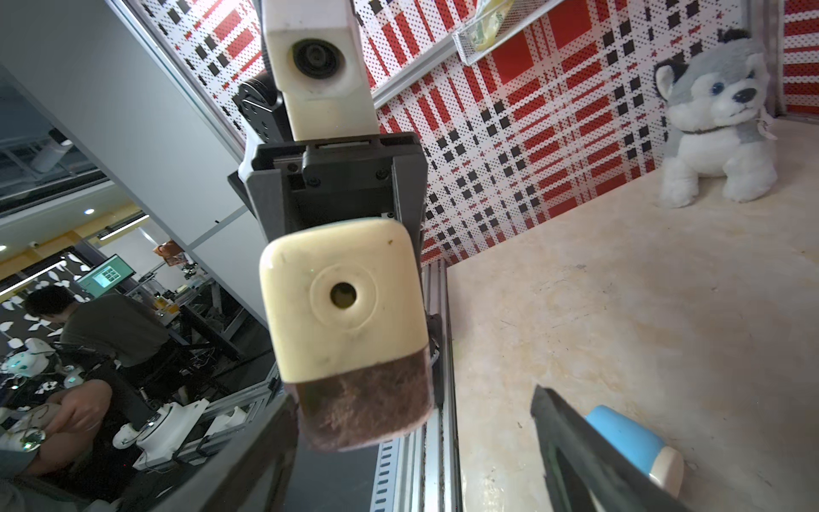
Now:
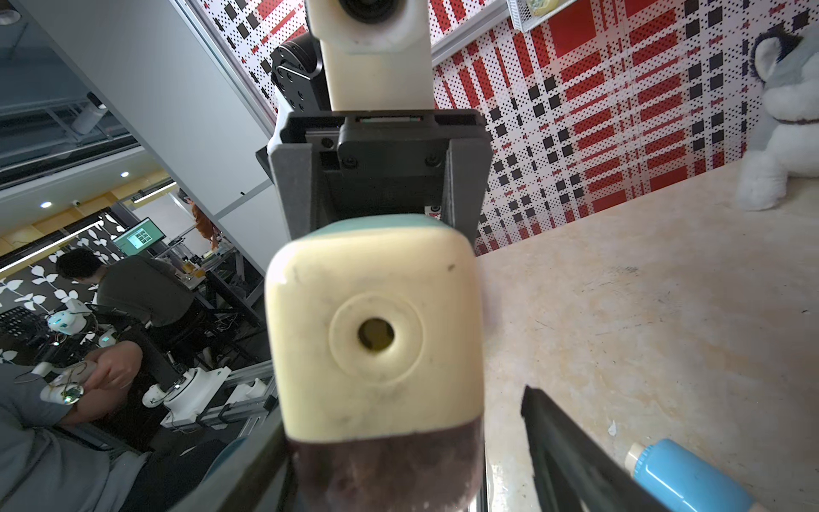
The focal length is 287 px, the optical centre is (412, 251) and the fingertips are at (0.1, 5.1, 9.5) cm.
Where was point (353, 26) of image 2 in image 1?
[308, 81]
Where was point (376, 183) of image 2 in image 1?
[337, 196]
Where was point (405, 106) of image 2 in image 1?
[355, 134]
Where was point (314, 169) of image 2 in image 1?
[284, 189]
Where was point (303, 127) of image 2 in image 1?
[270, 156]
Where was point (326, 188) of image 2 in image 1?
[296, 205]
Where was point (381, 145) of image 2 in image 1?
[338, 165]
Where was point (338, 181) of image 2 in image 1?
[305, 198]
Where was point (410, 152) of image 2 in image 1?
[363, 169]
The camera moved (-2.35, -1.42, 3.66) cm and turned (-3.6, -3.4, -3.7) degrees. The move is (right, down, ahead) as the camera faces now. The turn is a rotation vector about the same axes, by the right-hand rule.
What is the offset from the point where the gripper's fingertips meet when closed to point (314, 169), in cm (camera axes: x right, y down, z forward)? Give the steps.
Same point in image 1: (284, 189)
Lens distortion: small
Without the rotation = (284, 189) rotated by (3.6, 3.4, 3.7) degrees = (307, 164)
Shift in x = 307 − 314 = -7 px, too small to triangulate
Depth by eye ≈ 12.8 cm
Right of the camera ≈ -4.4 cm
Down from the camera ≈ -3.4 cm
From the fingertips = (right, down, depth) − fingertips = (-4.4, -3.4, 12.8) − (0.1, 5.1, 9.5) = (-4.5, -8.5, 3.3) cm
Between the fingers? no
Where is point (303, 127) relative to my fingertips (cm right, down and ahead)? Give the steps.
Same point in image 1: (270, 156)
Lens distortion: small
Without the rotation = (270, 156) rotated by (3.6, 3.4, 3.7) degrees = (294, 130)
Shift in x = 294 − 303 = -9 px, too small to triangulate
Depth by eye ≈ 14.5 cm
Right of the camera ≈ -5.5 cm
Down from the camera ≈ -5.9 cm
From the fingertips = (right, down, depth) − fingertips = (-5.5, -5.9, 14.5) − (0.1, 5.1, 9.5) = (-5.6, -11.0, 5.0) cm
Between the fingers? no
